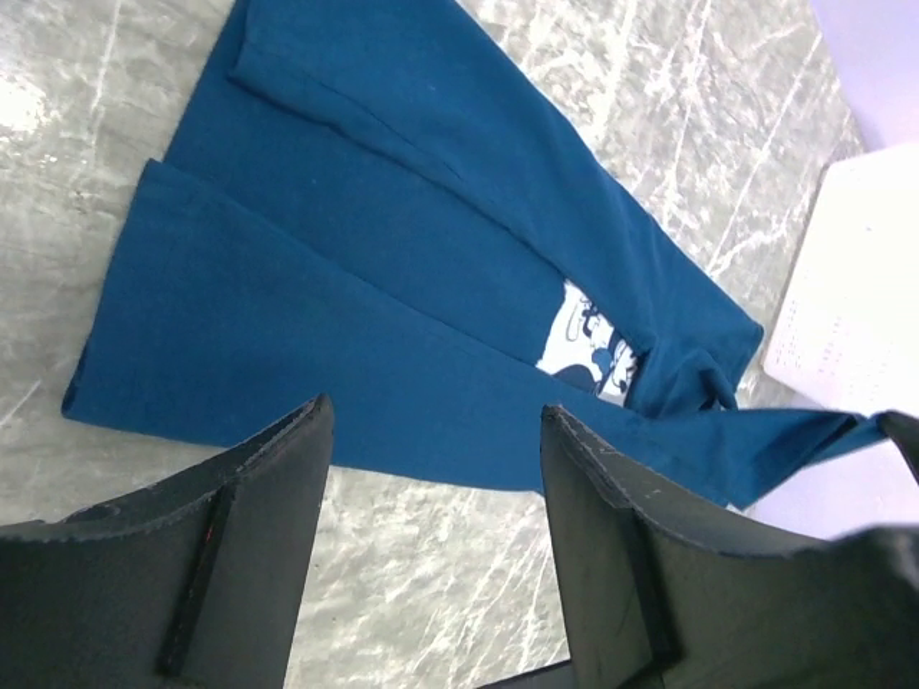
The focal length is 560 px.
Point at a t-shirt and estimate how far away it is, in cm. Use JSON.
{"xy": [374, 274], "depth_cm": 29.7}
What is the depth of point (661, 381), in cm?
52.1
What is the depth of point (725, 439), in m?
0.472
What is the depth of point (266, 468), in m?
0.100
